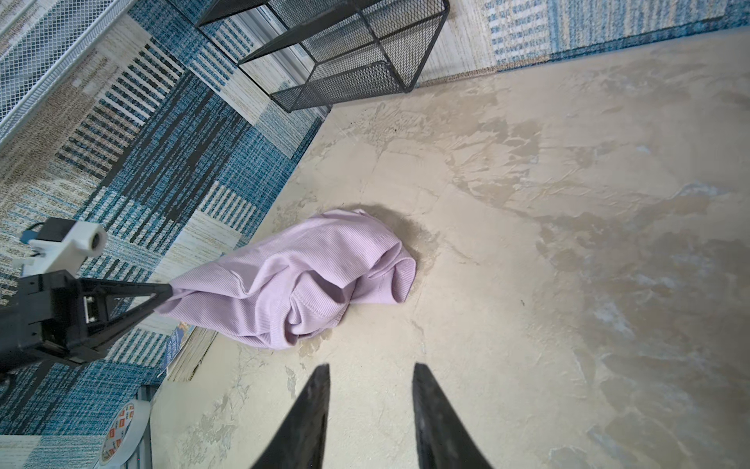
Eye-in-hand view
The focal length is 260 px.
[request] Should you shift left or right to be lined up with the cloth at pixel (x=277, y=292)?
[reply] left
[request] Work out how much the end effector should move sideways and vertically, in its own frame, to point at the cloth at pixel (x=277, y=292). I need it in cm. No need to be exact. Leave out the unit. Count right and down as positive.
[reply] (-10, 11)
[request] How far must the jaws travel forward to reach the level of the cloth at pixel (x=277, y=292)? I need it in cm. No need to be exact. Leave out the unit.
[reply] 18
